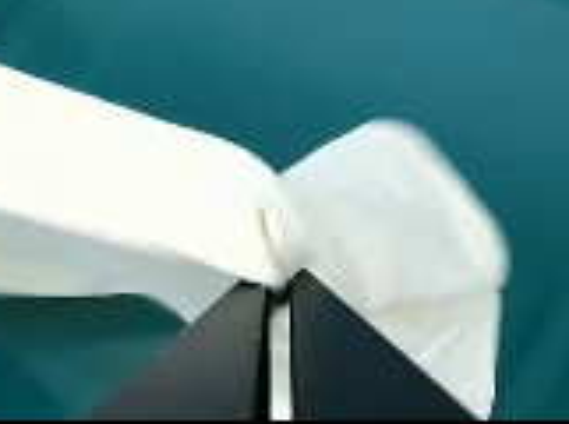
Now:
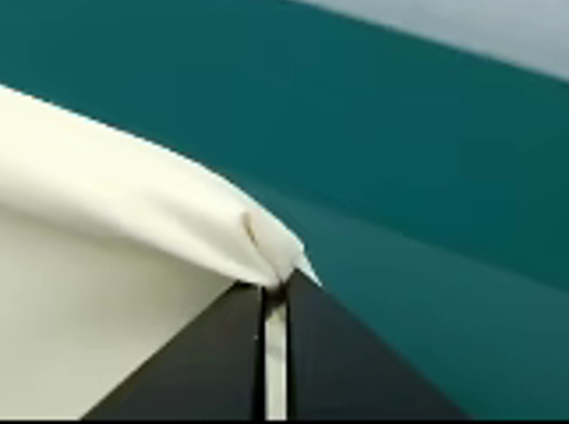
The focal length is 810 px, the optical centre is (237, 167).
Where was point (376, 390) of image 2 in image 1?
on the gripper
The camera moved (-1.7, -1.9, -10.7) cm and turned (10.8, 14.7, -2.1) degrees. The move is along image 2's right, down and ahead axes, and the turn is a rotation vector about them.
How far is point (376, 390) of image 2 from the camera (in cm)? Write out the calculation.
In image 1: it moves with the camera, so can't triangulate
Depth by eye ~ 11.2 cm
